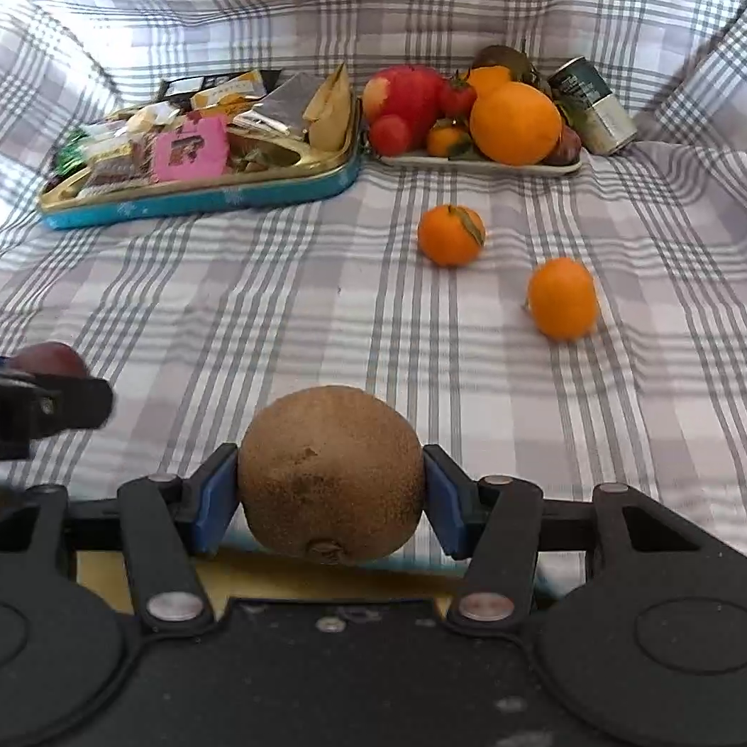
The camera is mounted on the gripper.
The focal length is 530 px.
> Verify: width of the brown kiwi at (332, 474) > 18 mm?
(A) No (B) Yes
B
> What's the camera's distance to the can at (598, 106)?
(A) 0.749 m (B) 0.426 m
B
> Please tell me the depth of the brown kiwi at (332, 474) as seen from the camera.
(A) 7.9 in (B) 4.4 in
B
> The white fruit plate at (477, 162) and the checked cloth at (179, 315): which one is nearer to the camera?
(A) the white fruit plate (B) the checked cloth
B
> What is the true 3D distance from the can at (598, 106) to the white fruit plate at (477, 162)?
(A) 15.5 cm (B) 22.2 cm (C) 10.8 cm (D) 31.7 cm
A
